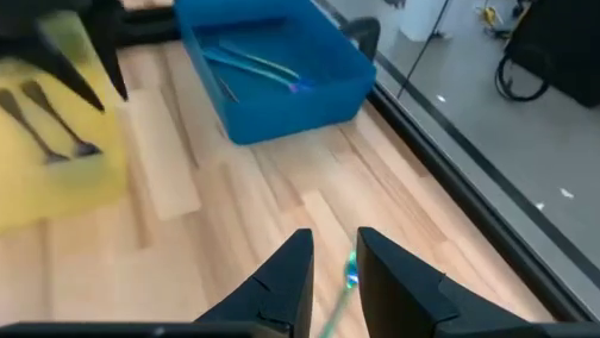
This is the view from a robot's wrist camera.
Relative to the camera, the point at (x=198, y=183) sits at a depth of 0.40 meters.
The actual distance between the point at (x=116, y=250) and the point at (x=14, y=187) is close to 0.13 meters.
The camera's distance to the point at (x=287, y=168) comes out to 0.43 meters.
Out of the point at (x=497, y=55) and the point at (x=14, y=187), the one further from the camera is the point at (x=497, y=55).
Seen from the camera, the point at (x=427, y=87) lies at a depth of 2.06 meters.
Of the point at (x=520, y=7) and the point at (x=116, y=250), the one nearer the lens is the point at (x=116, y=250).
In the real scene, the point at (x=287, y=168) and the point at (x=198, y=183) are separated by 0.10 meters, point to point.
